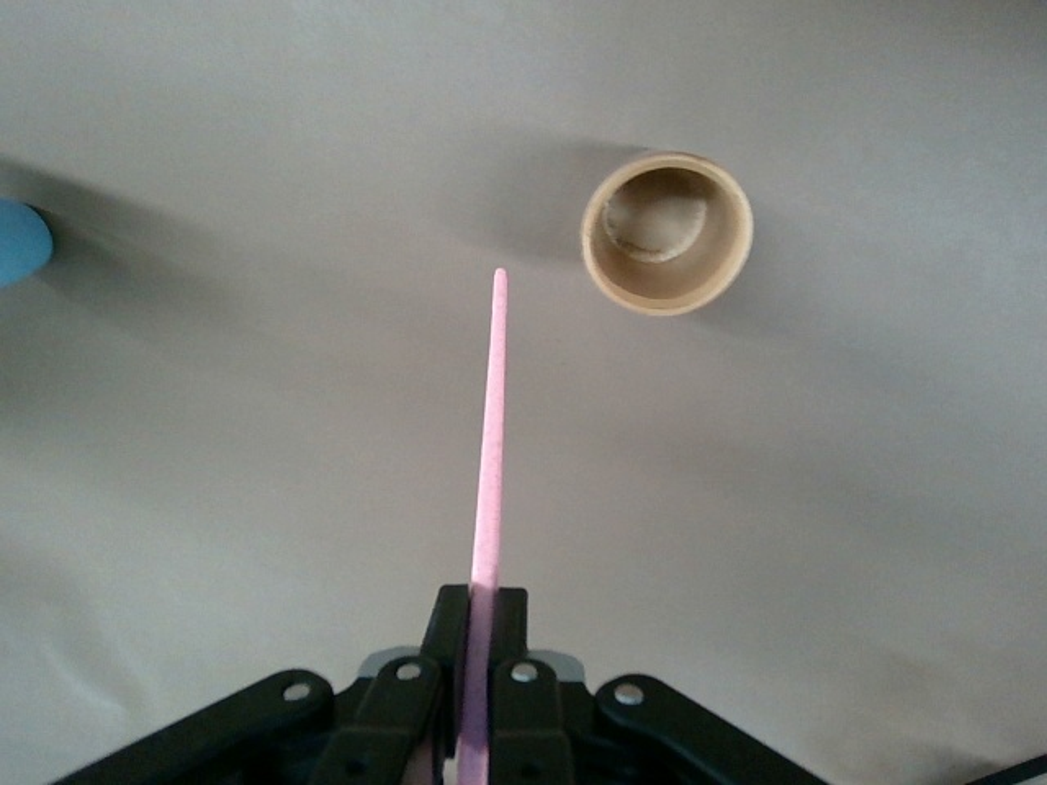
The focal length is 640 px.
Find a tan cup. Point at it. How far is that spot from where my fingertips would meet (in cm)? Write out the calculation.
Where the fingertips would meet: at (485, 625), depth: about 16.4 cm
Tan cup: at (666, 224), depth: about 42.9 cm
Ahead = object depth - fingertip depth = 42.9 - 16.4 = 26.5 cm
Right of the fingertips: about 10.5 cm
Down from the fingertips: about -17.5 cm
Total distance = sqrt(ahead^2 + right^2 + down^2) = sqrt(26.5^2 + 10.5^2 + (-17.5)^2) = 33.4 cm
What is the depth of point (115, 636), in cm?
65.5
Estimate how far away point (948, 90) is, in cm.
38.7
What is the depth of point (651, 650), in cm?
57.5
